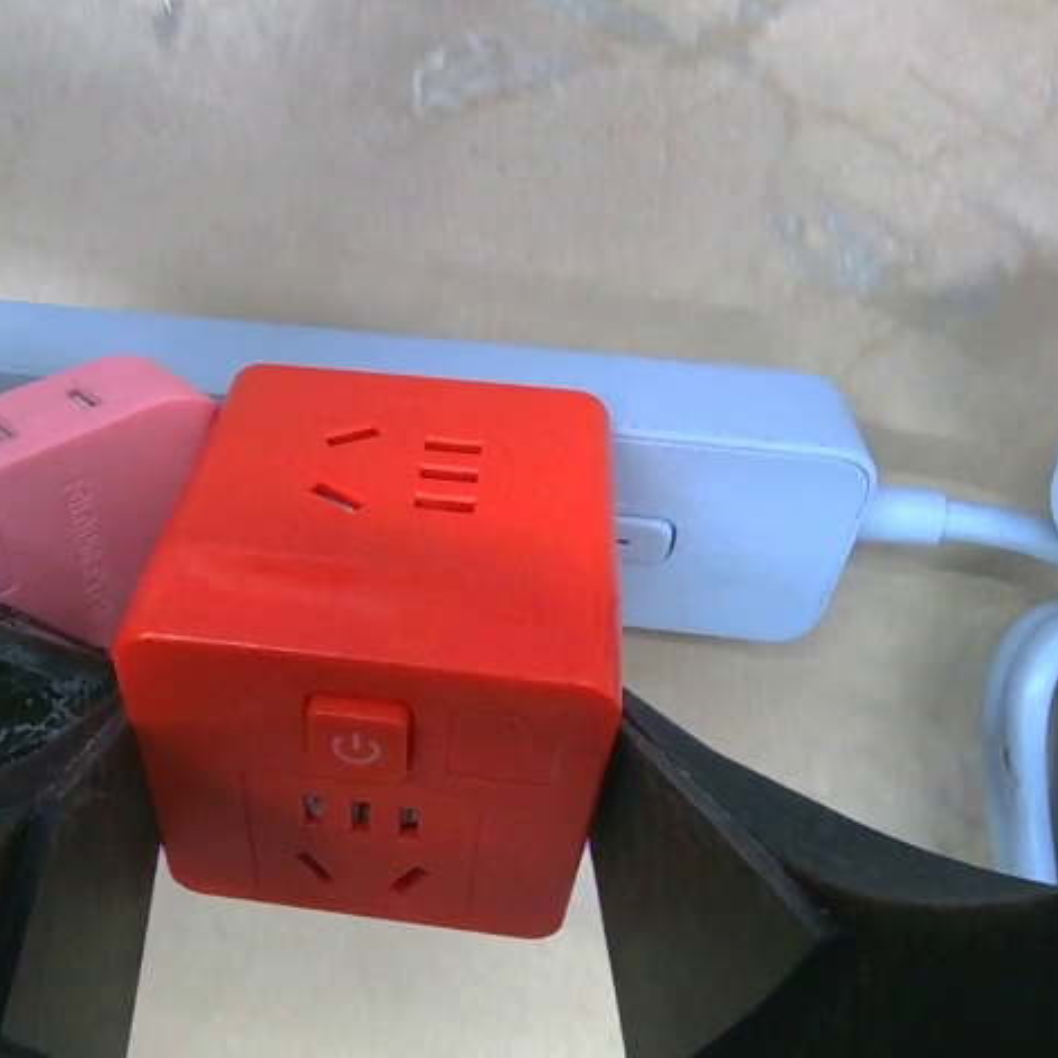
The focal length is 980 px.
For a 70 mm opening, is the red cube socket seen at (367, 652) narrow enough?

Yes

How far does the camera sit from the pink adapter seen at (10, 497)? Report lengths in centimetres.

Around 12.9 cm

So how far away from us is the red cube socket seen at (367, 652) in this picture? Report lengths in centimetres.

Around 11.0 cm

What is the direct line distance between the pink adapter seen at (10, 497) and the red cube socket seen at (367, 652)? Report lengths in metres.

Around 0.055 m

